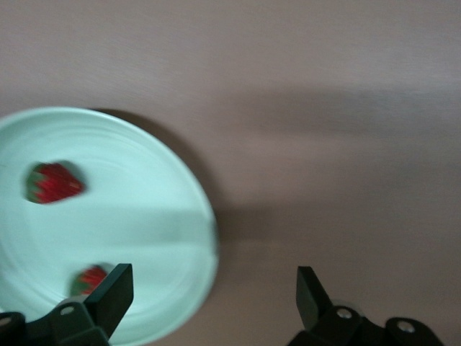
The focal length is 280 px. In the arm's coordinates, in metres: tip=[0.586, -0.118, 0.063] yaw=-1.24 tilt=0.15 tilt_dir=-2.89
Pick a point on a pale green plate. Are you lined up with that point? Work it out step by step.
Pale green plate: pixel (142, 214)
Going straight down, the gripper lands at: (221, 232)
Offset right in the picture ≈ -0.063 m
Offset up in the picture ≈ 0.017 m
Picture right, in the arm's axes = (cos(yaw), sin(yaw)) = (cos(-1.24), sin(-1.24)) = (0.325, -0.946)
Picture up, in the arm's axes = (-sin(yaw), cos(yaw)) = (0.946, 0.325)
Move = offset right × picture right + offset up × picture up = -0.063 × (0.325, -0.946) + 0.017 × (0.946, 0.325) = (-0.004, 0.065) m
New position = tip + move = (0.586, -0.118) + (-0.004, 0.065) = (0.582, -0.053) m
Length of the move = √((-0.004)² + 0.065²) = 0.065 m
Lined up (within 0.02 m)? 0.065 ≥ 0.02, so no
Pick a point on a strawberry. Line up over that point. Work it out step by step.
Strawberry: pixel (50, 183)
Going straight down, the gripper lands at: (221, 232)
Offset right in the picture ≈ -0.117 m
Offset up in the picture ≈ 0.051 m
Picture right, in the arm's axes = (cos(yaw), sin(yaw)) = (cos(-1.24), sin(-1.24)) = (0.325, -0.946)
Picture up, in the arm's axes = (-sin(yaw), cos(yaw)) = (0.946, 0.325)
Move = offset right × picture right + offset up × picture up = -0.117 × (0.325, -0.946) + 0.051 × (0.946, 0.325) = (0.010, 0.127) m
New position = tip + move = (0.586, -0.118) + (0.010, 0.127) = (0.596, 0.009) m
Length of the move = √(0.010² + 0.127²) = 0.127 m
Lined up already (within 0.02 m)? 0.127 ≥ 0.02, so no
